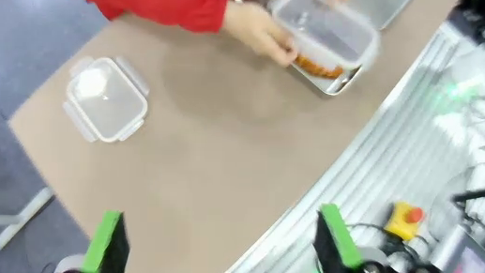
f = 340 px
The real width of the lid at <108, 102> is roughly 139 millimeters.
In this image, the depth of the lid at <108, 102> is roughly 726 millimeters.
